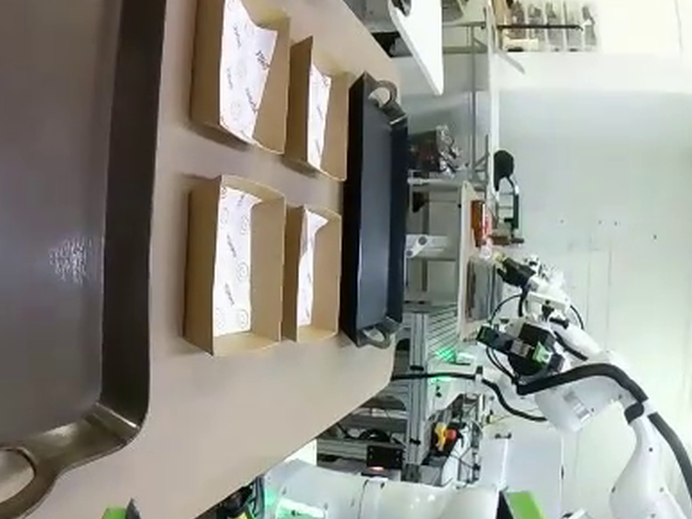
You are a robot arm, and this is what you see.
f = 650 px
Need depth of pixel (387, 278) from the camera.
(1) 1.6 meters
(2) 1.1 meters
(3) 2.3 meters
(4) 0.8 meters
(2)
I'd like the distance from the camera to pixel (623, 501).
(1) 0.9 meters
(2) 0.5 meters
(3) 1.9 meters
(1)
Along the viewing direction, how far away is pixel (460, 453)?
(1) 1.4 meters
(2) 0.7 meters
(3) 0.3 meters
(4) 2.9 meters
(4)
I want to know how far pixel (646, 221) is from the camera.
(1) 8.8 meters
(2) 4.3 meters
(2)
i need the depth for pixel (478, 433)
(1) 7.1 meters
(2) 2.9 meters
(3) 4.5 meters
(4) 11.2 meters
(2)
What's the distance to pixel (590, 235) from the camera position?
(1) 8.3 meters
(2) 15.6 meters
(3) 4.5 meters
(3)
